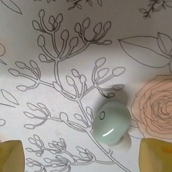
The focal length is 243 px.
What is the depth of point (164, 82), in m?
0.116
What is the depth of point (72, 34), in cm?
11.0
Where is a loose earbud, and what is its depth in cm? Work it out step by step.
Location: (112, 122)
Endpoints: (101, 143), (121, 103)
Size in pixels = √((121 − 101)² + (143 − 103)²) = 45 px
Actual size ≈ 2.1 cm
Depth = focal length × actual size / size in pixels = 243 × 2.1 / 45 = 11.3 cm
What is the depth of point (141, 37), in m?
0.109
